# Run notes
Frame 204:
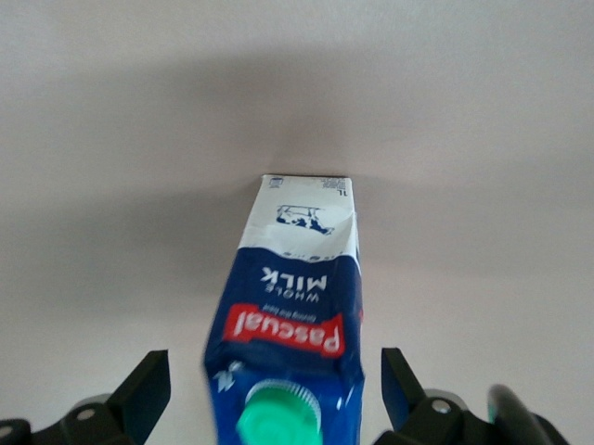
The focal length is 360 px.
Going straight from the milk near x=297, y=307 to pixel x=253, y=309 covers 0.02 m.
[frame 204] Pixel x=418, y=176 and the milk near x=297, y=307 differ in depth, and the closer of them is the milk near x=297, y=307.
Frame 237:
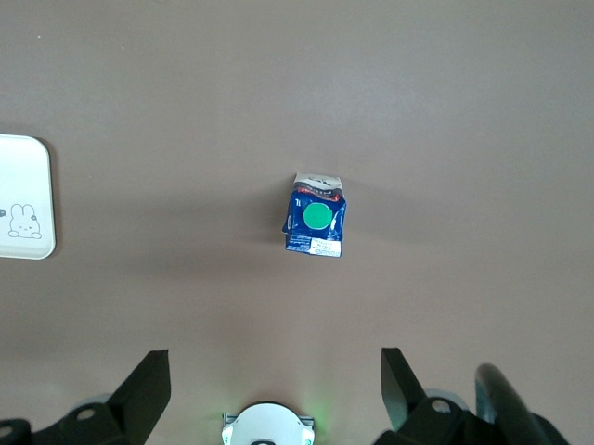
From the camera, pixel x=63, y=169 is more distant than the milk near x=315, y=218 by 0.19 m.
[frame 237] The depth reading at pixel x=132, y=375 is 0.12 m.
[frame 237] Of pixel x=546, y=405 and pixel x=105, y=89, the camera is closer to pixel x=105, y=89.
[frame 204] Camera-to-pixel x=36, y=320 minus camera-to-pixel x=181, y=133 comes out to 0.11 m.
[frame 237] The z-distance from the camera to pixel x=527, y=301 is 0.67 m.
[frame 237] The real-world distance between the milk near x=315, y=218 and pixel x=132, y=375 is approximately 0.33 m.
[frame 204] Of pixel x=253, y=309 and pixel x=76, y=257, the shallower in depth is pixel x=253, y=309.
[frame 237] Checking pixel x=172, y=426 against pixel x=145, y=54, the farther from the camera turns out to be pixel x=172, y=426.
